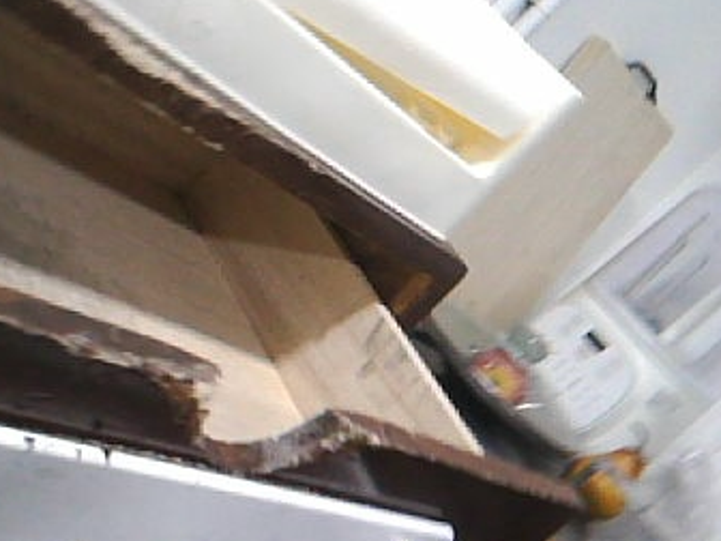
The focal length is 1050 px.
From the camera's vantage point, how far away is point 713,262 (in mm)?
1450

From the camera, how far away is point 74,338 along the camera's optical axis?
17.9cm

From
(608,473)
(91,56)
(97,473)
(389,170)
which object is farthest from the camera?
(608,473)

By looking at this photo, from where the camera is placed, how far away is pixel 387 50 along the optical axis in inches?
12.91

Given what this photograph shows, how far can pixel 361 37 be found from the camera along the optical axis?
0.319m

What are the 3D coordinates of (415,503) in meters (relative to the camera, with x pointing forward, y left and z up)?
(0.287, -0.015, -0.064)

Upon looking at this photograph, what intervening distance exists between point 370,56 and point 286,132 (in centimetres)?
3.5

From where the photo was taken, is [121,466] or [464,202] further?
[464,202]

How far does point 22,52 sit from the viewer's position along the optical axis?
0.409m

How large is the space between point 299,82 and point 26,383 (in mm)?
156

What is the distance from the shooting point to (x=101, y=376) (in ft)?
0.616

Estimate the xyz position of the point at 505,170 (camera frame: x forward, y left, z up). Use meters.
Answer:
(0.394, -0.053, 0.037)

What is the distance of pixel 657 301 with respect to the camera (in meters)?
1.472

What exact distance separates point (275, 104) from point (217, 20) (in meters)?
0.036

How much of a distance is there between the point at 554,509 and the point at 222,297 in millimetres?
177

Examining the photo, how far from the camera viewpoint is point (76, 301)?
0.350 meters

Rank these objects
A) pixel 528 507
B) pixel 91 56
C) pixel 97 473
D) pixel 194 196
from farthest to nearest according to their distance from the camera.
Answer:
pixel 194 196, pixel 528 507, pixel 91 56, pixel 97 473

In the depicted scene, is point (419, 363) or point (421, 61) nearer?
point (421, 61)

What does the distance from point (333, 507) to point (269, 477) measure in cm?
2.5

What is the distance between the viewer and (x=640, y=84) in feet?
4.699

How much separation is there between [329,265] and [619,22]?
3.138 ft

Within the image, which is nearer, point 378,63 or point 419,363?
point 378,63

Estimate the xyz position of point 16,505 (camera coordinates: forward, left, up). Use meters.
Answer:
(0.190, 0.063, -0.043)
